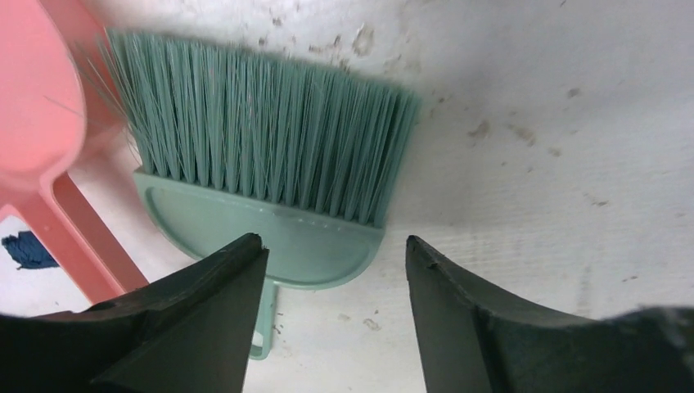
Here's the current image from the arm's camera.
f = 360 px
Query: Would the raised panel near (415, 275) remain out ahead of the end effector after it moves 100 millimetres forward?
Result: no raised panel in this image
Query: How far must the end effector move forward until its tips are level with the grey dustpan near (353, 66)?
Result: can't see any grey dustpan
